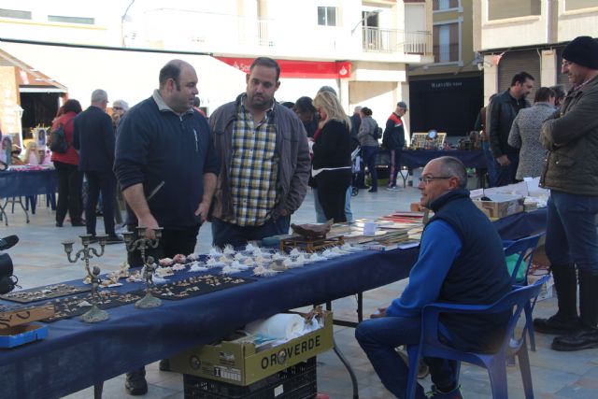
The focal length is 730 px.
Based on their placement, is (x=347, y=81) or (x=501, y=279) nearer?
(x=501, y=279)

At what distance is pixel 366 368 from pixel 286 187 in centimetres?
118

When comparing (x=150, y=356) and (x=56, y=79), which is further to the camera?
(x=56, y=79)

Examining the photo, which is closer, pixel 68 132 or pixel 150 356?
pixel 150 356

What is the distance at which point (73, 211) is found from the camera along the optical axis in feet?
34.3

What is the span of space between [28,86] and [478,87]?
21967 mm

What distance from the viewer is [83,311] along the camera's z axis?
2633mm

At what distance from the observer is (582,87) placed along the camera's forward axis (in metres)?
4.31

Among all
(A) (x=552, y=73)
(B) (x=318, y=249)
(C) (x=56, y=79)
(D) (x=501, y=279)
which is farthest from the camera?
(A) (x=552, y=73)

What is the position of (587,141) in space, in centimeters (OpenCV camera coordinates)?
(171, -34, 432)

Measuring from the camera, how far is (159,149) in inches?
153

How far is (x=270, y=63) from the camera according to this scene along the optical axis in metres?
4.21

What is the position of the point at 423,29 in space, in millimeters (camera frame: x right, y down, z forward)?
(6086, -8297, 35594)

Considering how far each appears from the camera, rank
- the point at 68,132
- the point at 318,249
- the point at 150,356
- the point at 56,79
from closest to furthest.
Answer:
the point at 150,356
the point at 318,249
the point at 68,132
the point at 56,79

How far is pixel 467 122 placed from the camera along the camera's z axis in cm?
3572

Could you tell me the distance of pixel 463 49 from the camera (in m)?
36.3

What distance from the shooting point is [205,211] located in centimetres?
410

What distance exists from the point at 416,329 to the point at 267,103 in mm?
1743

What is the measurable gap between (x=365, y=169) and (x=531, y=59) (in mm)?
14876

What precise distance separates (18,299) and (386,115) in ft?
103

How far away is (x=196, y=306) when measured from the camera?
2.77m

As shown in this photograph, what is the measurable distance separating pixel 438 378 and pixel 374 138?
1109 centimetres

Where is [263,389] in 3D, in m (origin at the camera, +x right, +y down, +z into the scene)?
(-0.15, 0.80, 3.06)
